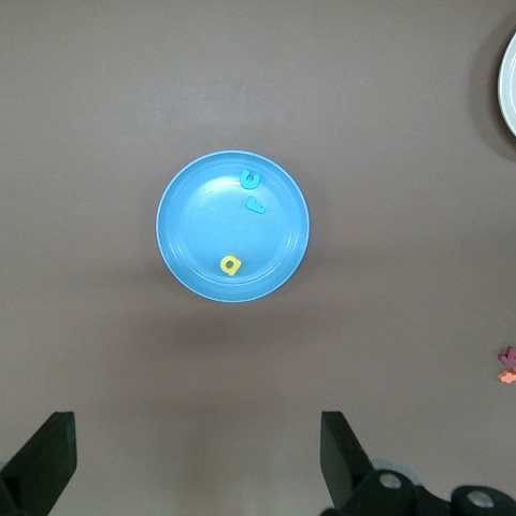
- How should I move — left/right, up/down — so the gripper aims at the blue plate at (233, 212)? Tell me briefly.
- Adjust 2.0 centimetres to the right and 9.4 centimetres up.
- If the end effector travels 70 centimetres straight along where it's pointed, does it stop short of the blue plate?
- no
